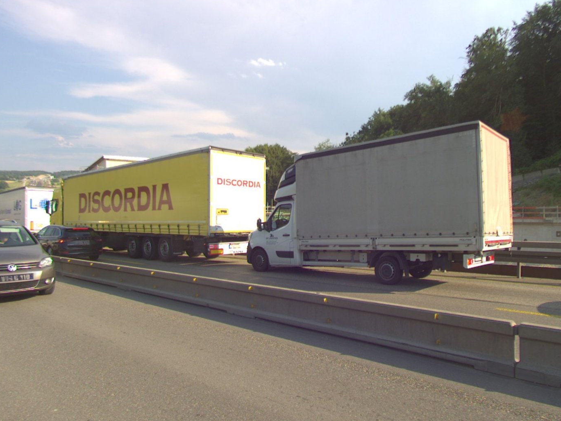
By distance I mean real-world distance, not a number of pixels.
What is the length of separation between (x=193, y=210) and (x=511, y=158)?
9.85m

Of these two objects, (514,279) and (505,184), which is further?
(514,279)

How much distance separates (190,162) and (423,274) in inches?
337

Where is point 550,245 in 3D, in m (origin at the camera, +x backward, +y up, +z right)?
(-9.89, -0.85, 6.72)

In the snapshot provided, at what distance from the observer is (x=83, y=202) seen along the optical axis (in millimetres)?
21123

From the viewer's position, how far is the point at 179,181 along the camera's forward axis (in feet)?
49.0

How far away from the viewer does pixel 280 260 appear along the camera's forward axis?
11.8 meters

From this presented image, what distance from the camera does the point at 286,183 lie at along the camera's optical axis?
11.7 meters

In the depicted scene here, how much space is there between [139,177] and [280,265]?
27.1 feet

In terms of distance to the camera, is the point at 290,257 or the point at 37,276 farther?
the point at 290,257

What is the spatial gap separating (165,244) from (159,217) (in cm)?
111

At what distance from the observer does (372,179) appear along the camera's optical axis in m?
9.63

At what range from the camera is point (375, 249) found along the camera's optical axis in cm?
953

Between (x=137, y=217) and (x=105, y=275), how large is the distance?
7409 mm

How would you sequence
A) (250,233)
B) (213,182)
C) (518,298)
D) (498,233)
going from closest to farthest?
(518,298), (498,233), (250,233), (213,182)

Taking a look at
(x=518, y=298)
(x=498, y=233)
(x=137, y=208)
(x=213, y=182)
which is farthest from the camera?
(x=137, y=208)

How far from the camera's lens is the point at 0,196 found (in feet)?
110

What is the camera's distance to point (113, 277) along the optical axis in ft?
31.9

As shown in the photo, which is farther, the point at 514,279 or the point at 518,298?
the point at 514,279

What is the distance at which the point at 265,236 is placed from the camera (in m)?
12.2

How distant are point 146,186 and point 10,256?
8.28 meters

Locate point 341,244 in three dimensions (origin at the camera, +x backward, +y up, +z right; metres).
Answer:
(-10.26, -0.82, 1.55)

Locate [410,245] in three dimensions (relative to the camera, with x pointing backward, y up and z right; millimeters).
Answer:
(-8899, -749, 2875)
